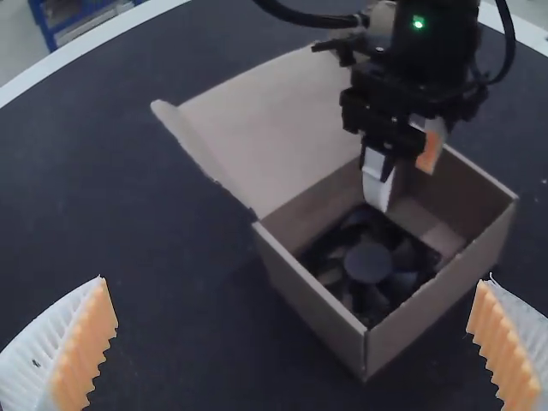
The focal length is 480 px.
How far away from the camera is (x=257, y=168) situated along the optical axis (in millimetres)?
381

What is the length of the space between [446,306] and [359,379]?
97 millimetres

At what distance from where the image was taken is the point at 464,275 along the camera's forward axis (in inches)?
14.00

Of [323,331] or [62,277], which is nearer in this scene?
[323,331]

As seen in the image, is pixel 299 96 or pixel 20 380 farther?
pixel 299 96

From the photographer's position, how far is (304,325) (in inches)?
15.57

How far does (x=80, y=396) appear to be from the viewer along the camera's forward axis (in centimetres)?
9.9

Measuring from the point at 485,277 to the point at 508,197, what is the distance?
8.9cm

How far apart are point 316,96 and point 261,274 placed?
0.560 feet

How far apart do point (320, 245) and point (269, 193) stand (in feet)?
0.262

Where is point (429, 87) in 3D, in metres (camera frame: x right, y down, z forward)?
(0.083, -0.079, 0.275)

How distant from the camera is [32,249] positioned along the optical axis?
49.2 cm

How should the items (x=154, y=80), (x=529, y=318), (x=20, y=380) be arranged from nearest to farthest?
(x=20, y=380) < (x=529, y=318) < (x=154, y=80)

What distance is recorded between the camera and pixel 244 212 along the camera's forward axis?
49.0 centimetres

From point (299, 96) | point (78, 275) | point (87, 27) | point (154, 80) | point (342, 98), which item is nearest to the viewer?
point (342, 98)

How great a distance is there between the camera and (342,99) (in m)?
0.318

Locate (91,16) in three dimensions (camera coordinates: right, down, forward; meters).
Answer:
(-1.746, -1.688, 3.343)

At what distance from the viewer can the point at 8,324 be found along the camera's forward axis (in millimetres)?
422

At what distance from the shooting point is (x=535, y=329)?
101 mm

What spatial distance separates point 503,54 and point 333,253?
484 millimetres

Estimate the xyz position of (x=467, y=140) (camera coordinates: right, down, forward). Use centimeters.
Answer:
(20.4, -8.7, 52.4)

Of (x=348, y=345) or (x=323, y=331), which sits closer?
(x=348, y=345)

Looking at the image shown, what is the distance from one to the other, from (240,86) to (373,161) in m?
0.148
